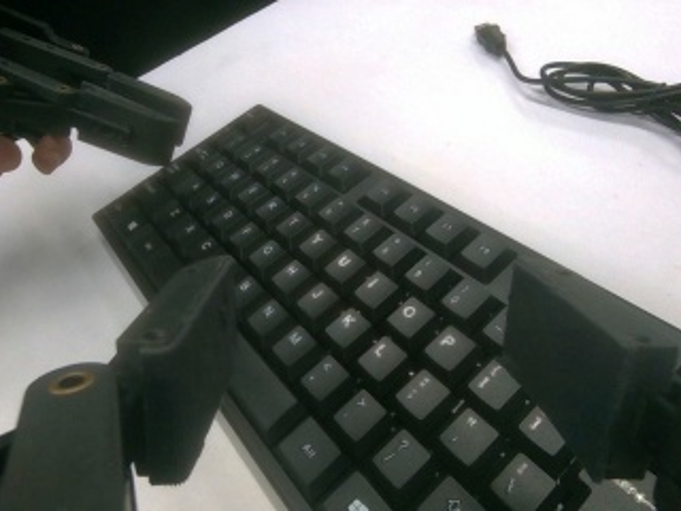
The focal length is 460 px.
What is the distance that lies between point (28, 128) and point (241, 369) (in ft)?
0.428

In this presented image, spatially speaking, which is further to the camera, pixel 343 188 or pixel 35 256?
pixel 35 256

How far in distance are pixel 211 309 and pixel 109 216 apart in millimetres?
210

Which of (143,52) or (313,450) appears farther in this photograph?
(143,52)

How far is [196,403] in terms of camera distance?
0.252ft

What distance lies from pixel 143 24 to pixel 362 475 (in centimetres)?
50.2

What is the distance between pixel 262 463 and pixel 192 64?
37.9 cm

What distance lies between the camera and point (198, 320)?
7.8cm

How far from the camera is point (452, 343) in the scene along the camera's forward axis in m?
0.160

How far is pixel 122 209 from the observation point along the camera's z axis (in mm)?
262

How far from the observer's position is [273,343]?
7.15 inches

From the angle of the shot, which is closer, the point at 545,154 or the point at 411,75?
the point at 545,154

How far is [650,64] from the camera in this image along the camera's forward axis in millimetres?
277

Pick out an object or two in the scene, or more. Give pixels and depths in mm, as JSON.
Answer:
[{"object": "keys", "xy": [373, 290], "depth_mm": 183}]

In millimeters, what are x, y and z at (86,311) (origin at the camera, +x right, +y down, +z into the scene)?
(-134, 30, 239)

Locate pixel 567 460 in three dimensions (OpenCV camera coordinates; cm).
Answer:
(6.3, 5.7, 13.0)

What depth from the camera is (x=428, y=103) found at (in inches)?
11.80

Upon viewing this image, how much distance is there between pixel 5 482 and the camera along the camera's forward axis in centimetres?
4.9
